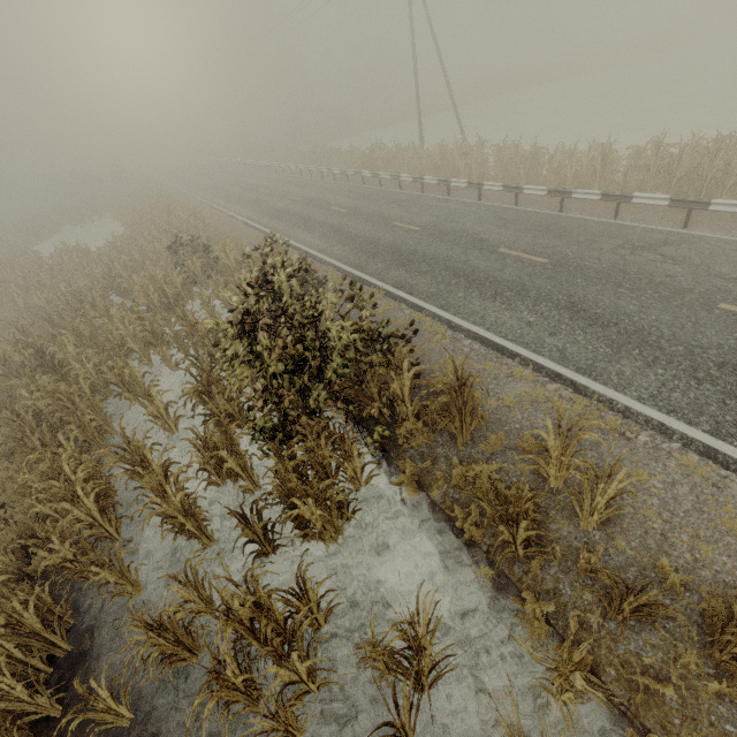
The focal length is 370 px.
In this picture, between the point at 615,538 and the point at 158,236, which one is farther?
the point at 158,236

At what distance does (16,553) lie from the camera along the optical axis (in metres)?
6.93

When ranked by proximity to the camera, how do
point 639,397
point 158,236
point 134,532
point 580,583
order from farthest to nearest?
point 158,236 → point 134,532 → point 639,397 → point 580,583

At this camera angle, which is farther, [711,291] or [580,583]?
[711,291]

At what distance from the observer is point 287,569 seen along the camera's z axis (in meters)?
6.09

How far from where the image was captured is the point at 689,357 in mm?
6945

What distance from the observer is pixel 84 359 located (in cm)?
1012

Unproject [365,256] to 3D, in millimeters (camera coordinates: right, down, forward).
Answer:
(-111, -4313, 14156)

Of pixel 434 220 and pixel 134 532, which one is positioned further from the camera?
pixel 434 220

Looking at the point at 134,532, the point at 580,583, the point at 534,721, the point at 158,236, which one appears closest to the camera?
the point at 534,721

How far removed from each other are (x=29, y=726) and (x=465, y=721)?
573cm

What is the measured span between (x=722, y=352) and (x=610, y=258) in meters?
4.34

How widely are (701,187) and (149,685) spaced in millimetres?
18160

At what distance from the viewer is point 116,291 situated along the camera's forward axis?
58.9ft

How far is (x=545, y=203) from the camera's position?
1510 cm

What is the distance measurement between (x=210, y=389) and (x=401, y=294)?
6223 millimetres

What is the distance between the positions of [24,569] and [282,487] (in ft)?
16.3
